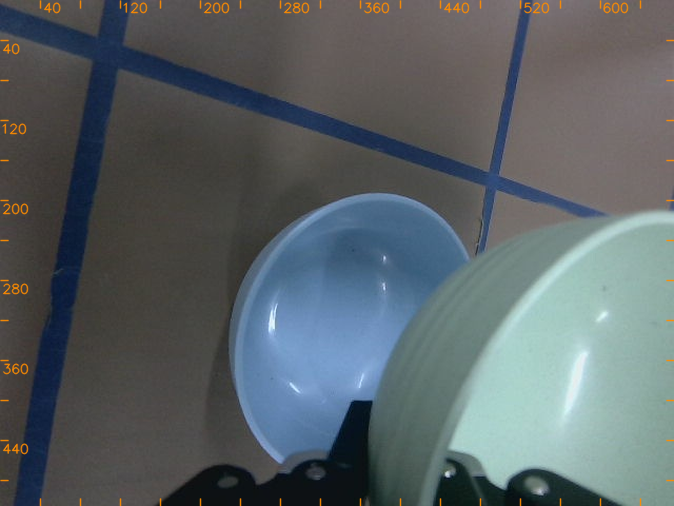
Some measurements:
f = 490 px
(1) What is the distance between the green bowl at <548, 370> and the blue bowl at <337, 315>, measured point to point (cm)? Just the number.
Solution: 12.9
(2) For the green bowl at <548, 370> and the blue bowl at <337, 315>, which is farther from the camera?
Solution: blue bowl
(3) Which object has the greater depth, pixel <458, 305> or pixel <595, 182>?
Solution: pixel <595, 182>
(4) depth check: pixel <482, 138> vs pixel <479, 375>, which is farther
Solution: pixel <482, 138>
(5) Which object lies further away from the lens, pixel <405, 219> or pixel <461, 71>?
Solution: pixel <461, 71>
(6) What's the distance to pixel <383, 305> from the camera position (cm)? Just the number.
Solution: 28.0
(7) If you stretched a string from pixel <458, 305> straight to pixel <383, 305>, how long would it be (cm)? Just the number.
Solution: 16.8
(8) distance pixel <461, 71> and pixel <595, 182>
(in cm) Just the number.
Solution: 16.6
